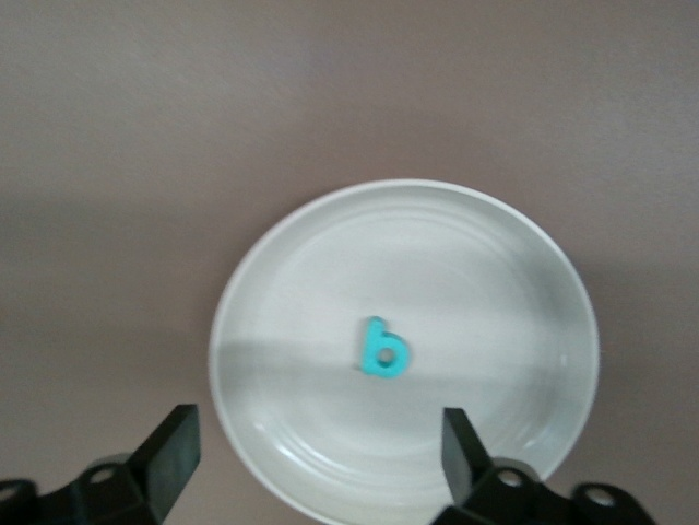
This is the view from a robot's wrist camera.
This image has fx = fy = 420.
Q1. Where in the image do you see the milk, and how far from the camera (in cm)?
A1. I can't tell, because I don't see any milk.

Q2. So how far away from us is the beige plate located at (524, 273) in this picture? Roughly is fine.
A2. 22 cm from the camera.

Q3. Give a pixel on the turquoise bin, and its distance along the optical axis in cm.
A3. I can't find the turquoise bin in this picture.

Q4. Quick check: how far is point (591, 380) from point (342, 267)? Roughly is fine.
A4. They're about 14 cm apart.

